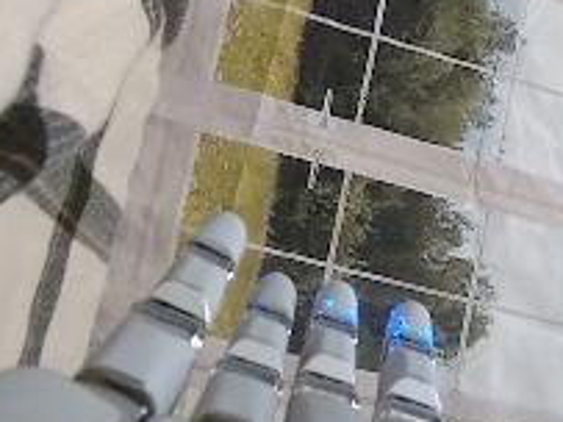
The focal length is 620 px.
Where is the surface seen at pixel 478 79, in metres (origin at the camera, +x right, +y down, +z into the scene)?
(0.181, -0.109, 0.559)

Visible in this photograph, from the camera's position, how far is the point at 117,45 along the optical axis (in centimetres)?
35.5

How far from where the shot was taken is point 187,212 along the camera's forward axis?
20.99 inches

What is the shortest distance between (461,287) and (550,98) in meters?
0.184

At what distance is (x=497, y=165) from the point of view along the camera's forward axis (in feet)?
1.793

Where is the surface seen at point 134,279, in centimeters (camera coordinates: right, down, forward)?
(-11.4, 5.4, 52.0)

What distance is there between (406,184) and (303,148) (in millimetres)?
93

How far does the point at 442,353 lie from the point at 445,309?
0.036m

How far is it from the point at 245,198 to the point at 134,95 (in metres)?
0.113

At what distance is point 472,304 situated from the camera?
525mm

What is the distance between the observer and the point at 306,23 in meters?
0.565

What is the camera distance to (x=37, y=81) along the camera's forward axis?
0.902 ft

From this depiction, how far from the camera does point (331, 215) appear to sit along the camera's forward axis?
21.11 inches

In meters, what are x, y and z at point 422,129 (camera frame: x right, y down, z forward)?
(0.128, -0.066, 0.550)

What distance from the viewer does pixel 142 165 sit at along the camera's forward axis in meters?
0.538

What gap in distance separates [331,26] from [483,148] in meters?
0.166

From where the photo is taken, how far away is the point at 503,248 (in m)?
0.534
